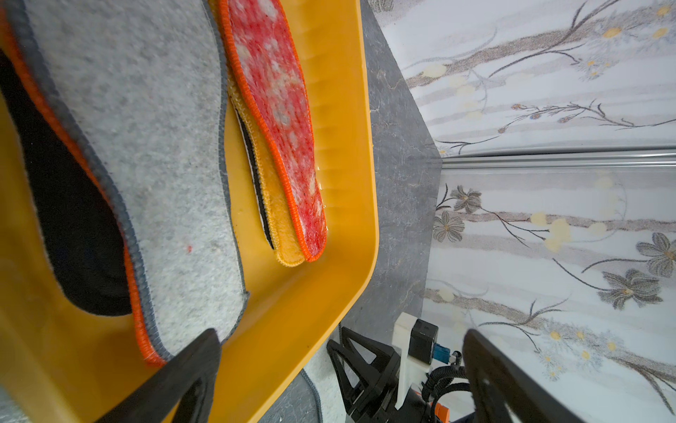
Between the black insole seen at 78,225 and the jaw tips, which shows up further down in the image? In the image, the jaw tips appear further down.
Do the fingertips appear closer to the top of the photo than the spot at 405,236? No.
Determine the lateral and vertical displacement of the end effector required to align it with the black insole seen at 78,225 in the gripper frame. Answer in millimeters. The in-plane displacement from the gripper axis to the black insole seen at 78,225 amounts to 141 millimeters to the left and 25 millimeters up.
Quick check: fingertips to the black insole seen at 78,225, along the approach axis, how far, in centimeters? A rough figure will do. Estimated 5 centimeters.
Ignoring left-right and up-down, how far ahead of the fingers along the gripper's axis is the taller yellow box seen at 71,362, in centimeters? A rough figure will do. I'd say 1 centimeter.
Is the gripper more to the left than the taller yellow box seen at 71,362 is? no
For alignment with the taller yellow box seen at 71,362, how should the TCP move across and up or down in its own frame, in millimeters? Move 136 millimeters to the left and 29 millimeters down.
